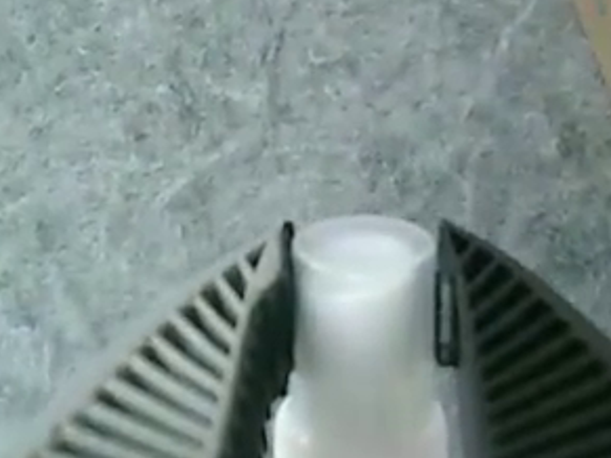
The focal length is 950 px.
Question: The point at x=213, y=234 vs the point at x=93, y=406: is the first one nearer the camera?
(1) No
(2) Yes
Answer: (1) No

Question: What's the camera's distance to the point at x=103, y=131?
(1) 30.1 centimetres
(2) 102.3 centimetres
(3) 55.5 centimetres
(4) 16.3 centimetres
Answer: (1) 30.1 centimetres

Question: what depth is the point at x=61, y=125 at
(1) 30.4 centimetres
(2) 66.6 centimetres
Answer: (1) 30.4 centimetres

